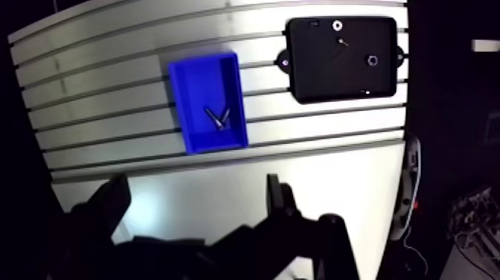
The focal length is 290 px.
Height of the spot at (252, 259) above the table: 416 millimeters
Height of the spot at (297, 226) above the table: 393 millimeters
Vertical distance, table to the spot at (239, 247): 413 millimeters
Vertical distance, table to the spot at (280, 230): 400 millimeters
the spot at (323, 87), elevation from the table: 0 millimeters
